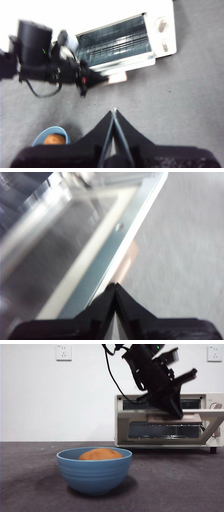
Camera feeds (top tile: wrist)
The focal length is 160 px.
The distance of the bowl near (40, 137) from the point at (50, 41) is about 31.0 centimeters.
Of the two, the point at (193, 135) and the point at (11, 148), the one nearest the camera is the point at (193, 135).
The bowl near (40, 137) sits 47.8 centimeters from the camera.
The camera sees the point at (50, 41) at a depth of 31.8 centimeters.
The range from the camera to the point at (9, 157) is 53.0 centimeters.
